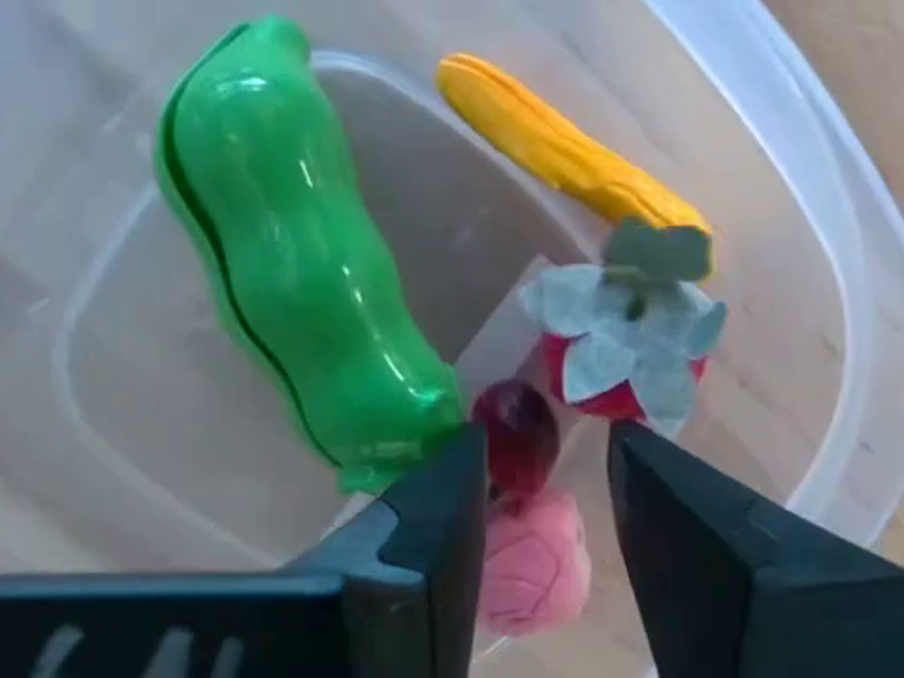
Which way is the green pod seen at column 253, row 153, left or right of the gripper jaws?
left
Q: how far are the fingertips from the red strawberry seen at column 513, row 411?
1 cm
